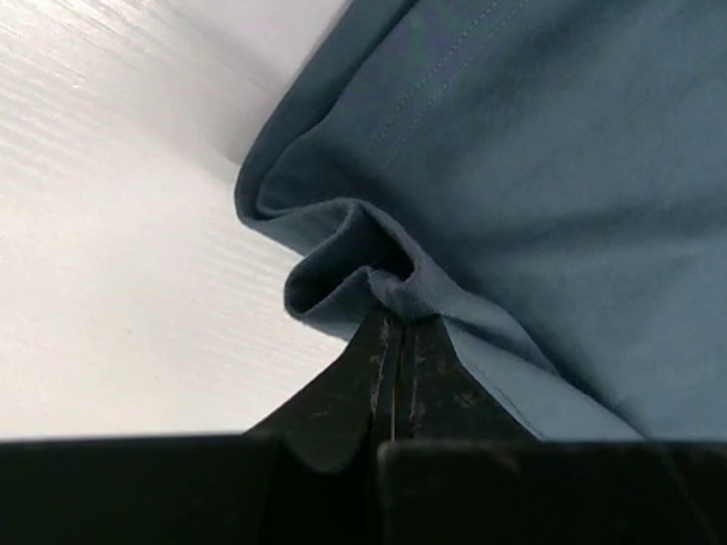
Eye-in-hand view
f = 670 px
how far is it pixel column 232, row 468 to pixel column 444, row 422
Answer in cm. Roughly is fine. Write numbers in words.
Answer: five centimetres
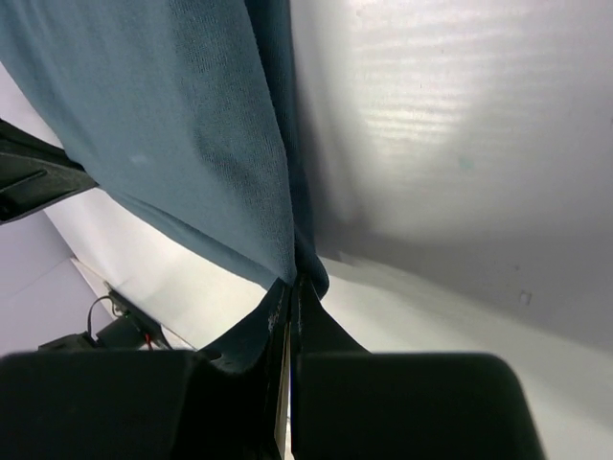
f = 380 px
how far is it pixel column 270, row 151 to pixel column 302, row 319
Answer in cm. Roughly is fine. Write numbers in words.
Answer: six centimetres
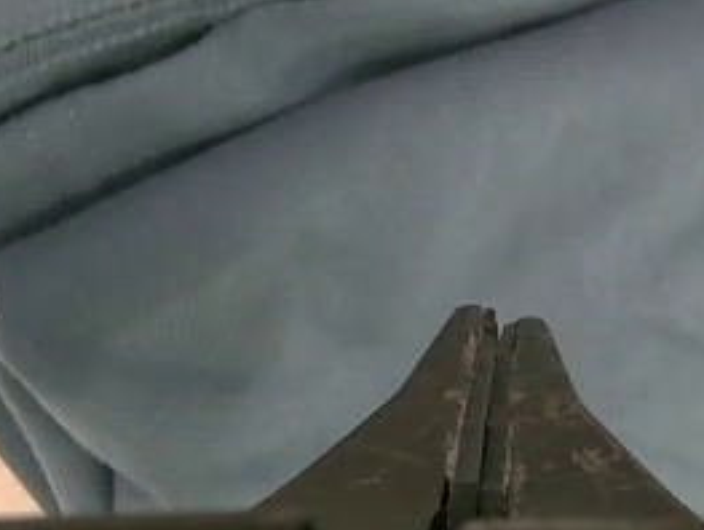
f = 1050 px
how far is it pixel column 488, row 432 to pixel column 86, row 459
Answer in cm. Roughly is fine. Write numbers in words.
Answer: ten centimetres
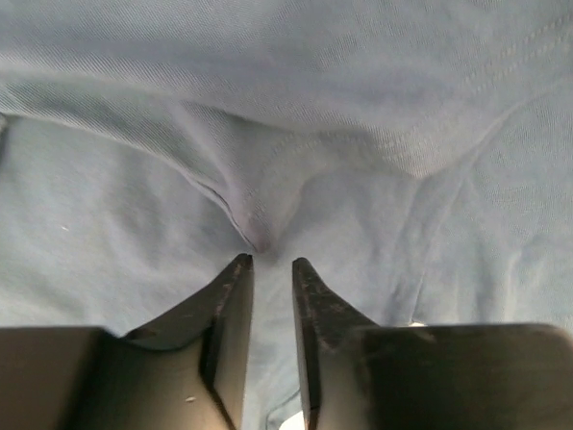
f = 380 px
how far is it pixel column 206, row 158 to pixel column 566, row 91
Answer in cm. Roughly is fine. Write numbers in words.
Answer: thirteen centimetres
